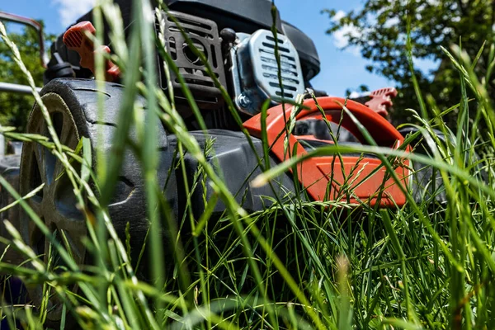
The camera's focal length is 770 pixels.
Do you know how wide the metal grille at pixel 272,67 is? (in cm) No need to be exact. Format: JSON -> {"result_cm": 6}
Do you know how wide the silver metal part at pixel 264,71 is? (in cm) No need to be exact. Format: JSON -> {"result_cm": 9}
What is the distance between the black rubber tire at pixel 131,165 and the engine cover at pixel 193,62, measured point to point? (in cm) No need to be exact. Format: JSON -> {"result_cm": 24}
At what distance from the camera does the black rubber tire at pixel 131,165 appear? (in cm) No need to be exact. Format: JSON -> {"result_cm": 68}
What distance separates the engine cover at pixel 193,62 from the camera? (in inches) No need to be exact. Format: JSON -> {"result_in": 35}
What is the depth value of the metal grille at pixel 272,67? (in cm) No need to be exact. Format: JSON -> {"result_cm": 96}
